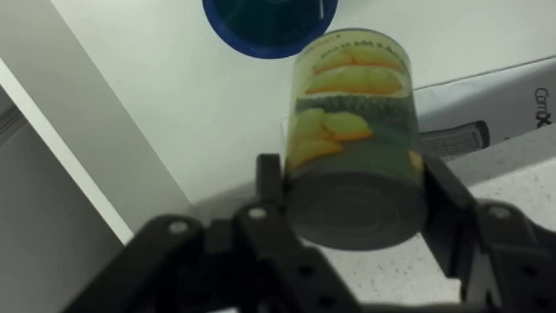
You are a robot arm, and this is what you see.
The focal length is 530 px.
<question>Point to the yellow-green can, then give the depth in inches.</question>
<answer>351,126, 6.0 inches</answer>
